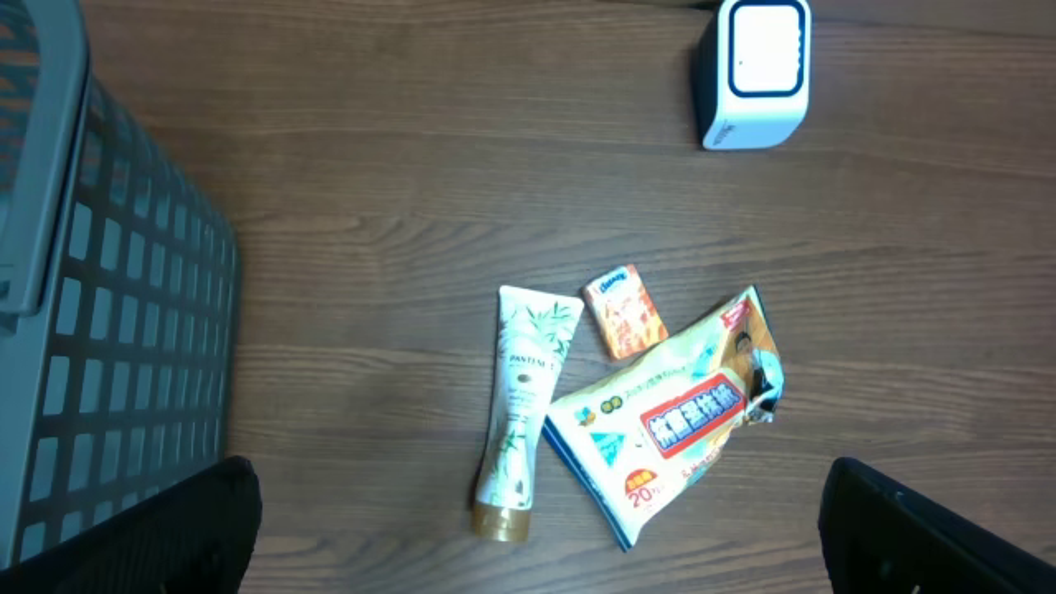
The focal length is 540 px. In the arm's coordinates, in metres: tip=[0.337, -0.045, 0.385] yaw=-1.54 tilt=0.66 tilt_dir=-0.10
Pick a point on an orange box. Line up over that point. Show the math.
Orange box: at (617, 297)
Spot straight below the gripper: (480, 421)
Gap right in the picture ≈ 0.118 m
Gap up in the picture ≈ 0.110 m
Picture right, in the arm's axes = (cos(yaw), sin(yaw)) = (cos(-1.54), sin(-1.54)) = (0.031, -1.000)
Picture up, in the arm's axes = (-sin(yaw), cos(yaw)) = (1.000, 0.031)
Move = gap right × picture right + gap up × picture up = 0.118 × (0.031, -1.000) + 0.110 × (1.000, 0.031) = (0.114, -0.115) m
Goal = tip + move = (0.337, -0.045) + (0.114, -0.115) = (0.451, -0.160) m
Distance to move = √(0.114² + (-0.115)²) = 0.162 m
Lined up to begin with (within 0.02 m)? 0.162 ≥ 0.02, so no
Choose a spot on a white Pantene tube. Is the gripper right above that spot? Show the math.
White Pantene tube: at (537, 314)
Spot straight below the gripper: (480, 421)
Gap right in the picture ≈ 0.046 m
Gap up in the picture ≈ 0.095 m
Picture right, in the arm's axes = (cos(yaw), sin(yaw)) = (cos(-1.54), sin(-1.54)) = (0.031, -1.000)
Picture up, in the arm's axes = (-sin(yaw), cos(yaw)) = (1.000, 0.031)
Move = gap right × picture right + gap up × picture up = 0.046 × (0.031, -1.000) + 0.095 × (1.000, 0.031) = (0.096, -0.043) m
Goal = tip + move = (0.337, -0.045) + (0.096, -0.043) = (0.433, -0.088) m
Distance to move = √(0.096² + (-0.043)²) = 0.105 m
Lined up (within 0.02 m)? 0.105 ≥ 0.02, so no
